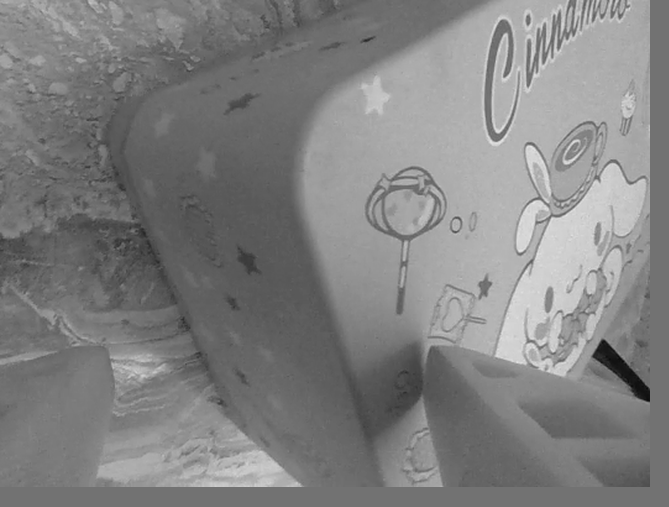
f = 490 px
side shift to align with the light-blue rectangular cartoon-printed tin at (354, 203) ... 1.3 cm to the right
